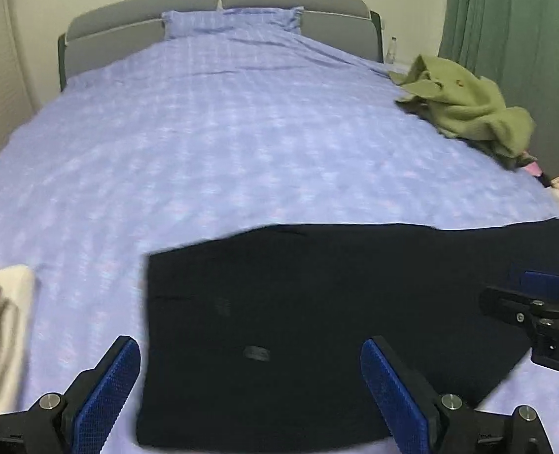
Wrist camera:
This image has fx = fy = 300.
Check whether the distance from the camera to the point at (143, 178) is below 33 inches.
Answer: yes
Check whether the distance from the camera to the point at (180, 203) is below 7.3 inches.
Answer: no
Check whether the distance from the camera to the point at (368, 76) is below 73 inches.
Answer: yes
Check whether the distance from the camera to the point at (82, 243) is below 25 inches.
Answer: yes
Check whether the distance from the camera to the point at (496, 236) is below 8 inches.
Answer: no
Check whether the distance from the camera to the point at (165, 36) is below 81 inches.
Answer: yes
